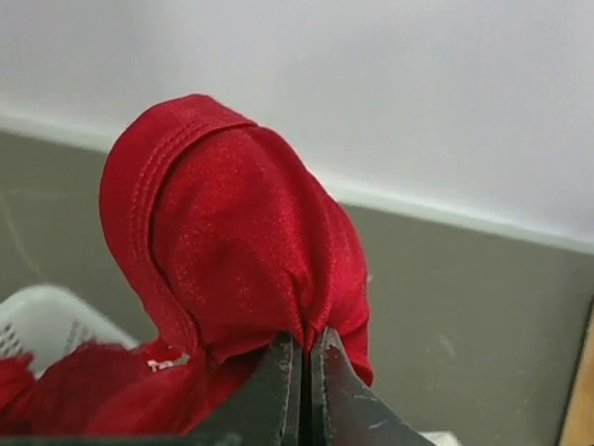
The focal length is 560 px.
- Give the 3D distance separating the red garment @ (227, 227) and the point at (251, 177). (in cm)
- 1.3 centimeters
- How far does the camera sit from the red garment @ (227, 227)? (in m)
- 0.132 meters
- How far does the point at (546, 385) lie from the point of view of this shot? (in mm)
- 758 millimeters
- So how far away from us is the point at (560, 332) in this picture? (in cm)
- 82.0 centimeters
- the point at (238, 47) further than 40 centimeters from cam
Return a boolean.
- True
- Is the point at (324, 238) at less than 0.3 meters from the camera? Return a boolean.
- True
